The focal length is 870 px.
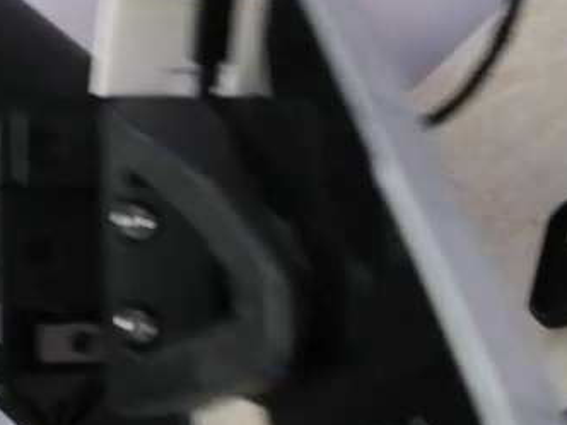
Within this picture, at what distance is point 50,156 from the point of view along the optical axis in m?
0.179

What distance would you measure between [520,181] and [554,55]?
11.8cm

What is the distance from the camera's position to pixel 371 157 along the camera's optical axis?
98 mm

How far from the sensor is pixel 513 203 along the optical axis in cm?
49.9

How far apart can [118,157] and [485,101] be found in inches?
18.70

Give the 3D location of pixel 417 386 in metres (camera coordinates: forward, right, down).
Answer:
(0.089, 0.014, 0.018)

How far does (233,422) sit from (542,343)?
0.229m

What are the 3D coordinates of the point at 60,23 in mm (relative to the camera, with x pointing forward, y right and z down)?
(690, -183, -156)

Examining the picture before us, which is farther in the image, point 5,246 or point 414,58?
point 414,58

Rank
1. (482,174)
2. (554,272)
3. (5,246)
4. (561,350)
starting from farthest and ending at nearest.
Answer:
(482,174), (554,272), (561,350), (5,246)

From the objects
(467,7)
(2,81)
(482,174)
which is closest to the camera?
(2,81)

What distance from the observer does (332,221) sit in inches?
4.48

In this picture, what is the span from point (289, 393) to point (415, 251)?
0.053 meters

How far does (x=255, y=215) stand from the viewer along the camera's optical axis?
13.1 cm

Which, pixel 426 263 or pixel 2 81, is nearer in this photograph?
pixel 426 263

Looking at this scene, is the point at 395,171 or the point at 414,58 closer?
the point at 395,171

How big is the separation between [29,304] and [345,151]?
0.106 metres

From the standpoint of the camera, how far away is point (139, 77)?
205mm

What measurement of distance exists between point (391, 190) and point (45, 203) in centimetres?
10.9

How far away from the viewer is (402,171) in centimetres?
9.3

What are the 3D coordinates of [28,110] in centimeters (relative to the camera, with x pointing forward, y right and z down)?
(17.5, -5.3, -2.1)

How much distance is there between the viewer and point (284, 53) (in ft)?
0.427

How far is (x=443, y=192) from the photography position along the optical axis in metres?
0.092
